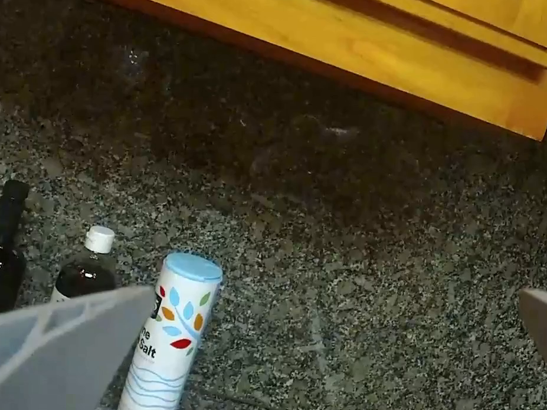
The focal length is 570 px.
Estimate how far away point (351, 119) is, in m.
0.753
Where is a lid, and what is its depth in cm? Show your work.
Location: (190, 267)
Endpoints: (166, 256), (221, 278)
Span in the image = sqrt((221 - 166)^2 + (278 - 256)^2) = 59 px
Actual span ≈ 6.5 cm
Depth = focal length * actual span / span in the image = 570 * 6.5 / 59 = 62.8 cm
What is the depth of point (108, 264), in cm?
73.1
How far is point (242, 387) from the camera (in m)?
0.773
